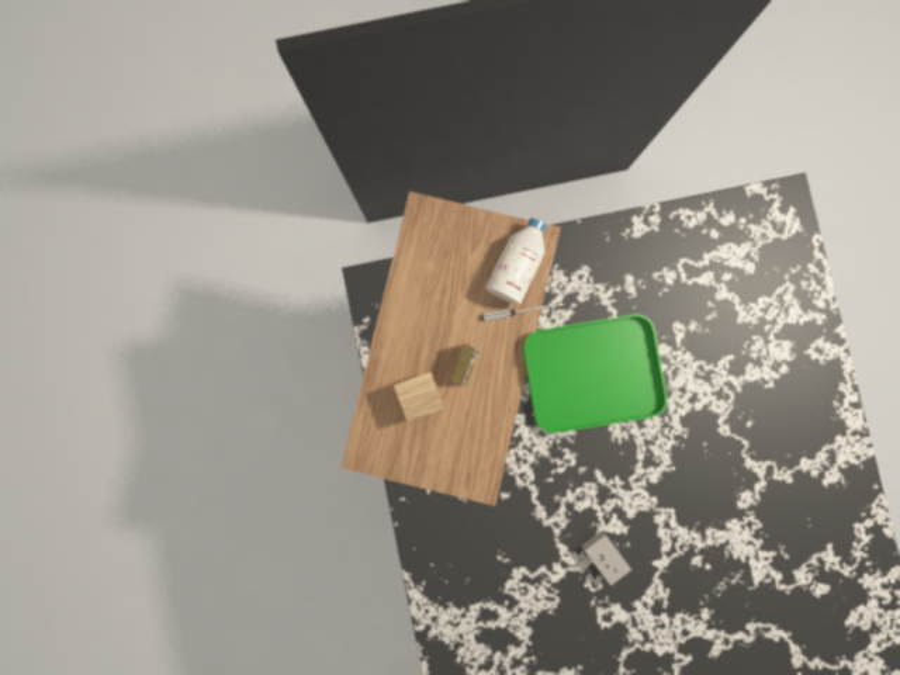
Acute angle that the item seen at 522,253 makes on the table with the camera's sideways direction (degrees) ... 64
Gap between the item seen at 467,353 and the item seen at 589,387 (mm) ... 74
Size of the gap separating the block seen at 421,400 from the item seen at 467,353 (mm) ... 26
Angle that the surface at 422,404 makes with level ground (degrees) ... 0
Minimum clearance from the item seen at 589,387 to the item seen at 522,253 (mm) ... 50
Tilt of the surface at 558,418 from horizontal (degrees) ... 0
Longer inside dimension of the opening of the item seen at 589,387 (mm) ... 213
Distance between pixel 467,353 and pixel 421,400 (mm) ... 109
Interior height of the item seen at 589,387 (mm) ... 19
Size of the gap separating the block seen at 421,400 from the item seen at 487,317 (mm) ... 122
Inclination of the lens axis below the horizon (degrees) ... 86
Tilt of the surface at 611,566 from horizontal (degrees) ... 1
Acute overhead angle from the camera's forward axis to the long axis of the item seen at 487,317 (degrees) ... 80
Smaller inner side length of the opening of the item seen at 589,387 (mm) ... 165
